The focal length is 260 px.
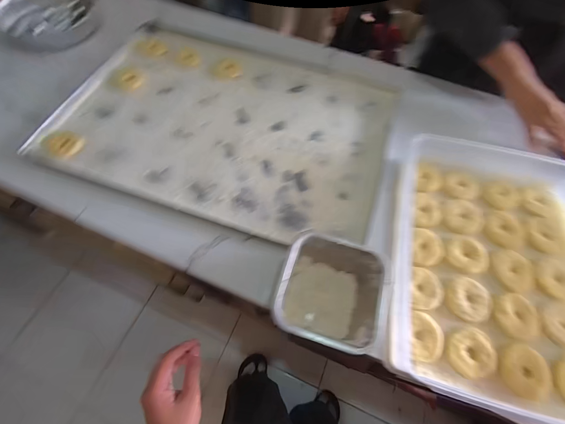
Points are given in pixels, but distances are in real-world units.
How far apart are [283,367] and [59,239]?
107.4 cm

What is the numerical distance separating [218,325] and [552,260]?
3.356 feet

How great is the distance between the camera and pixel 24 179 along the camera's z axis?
44.1cm

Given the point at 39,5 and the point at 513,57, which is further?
the point at 39,5

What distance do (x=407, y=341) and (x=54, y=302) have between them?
4.662 ft

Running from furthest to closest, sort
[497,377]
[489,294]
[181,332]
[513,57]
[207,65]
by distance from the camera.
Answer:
[181,332] → [207,65] → [513,57] → [489,294] → [497,377]

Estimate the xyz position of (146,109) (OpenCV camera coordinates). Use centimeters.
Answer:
(-26.8, -20.2, 51.3)

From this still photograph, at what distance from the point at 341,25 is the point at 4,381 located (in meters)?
2.058

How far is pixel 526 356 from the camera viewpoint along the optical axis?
13.20 inches

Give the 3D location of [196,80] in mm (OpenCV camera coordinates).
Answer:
(-182, -280, 552)

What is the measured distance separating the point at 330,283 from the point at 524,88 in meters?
0.490

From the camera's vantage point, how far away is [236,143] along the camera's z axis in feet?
1.609

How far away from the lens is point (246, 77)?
1.863 ft

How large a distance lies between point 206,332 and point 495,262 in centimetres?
98.7

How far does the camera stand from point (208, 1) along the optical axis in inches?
50.41

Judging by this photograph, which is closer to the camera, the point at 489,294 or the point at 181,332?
the point at 489,294

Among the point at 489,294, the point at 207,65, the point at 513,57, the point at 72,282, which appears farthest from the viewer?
the point at 72,282

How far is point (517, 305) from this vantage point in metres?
0.358

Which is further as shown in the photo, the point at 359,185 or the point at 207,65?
the point at 207,65

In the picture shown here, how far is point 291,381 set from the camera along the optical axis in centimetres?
102.0

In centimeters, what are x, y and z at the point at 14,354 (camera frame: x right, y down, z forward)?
(-111.3, 59.4, 108.0)

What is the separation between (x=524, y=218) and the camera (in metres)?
0.417

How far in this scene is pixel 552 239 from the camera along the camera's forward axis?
40.8cm
